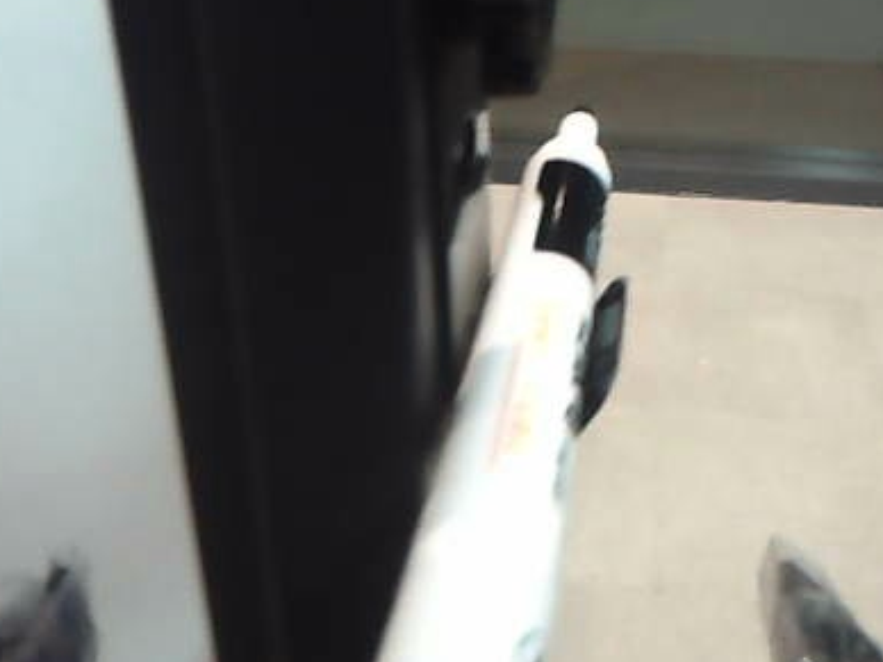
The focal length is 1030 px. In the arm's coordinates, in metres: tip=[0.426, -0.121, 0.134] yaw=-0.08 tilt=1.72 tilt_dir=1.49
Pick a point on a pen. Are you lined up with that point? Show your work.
Pen: at (508, 483)
Where the gripper would land if lowered vertically: (428, 581)
Gap right in the image ≈ 0.007 m
Gap up in the image ≈ 0.008 m
Image right, in the arm's axes = (cos(yaw), sin(yaw)) = (cos(-0.08), sin(-0.08)) = (0.997, -0.080)
Image up, in the arm's axes = (-sin(yaw), cos(yaw)) = (0.080, 0.997)
Move = gap right × image right + gap up × image up = 0.007 × (0.997, -0.080) + 0.008 × (0.080, 0.997) = (0.008, 0.007) m
Goal = tip + move = (0.426, -0.121) + (0.008, 0.007) = (0.434, -0.114) m
Distance to move = √(0.008² + 0.007²) = 0.011 m
Lined up (within 0.02 m)? 0.011 < 0.02, so yes
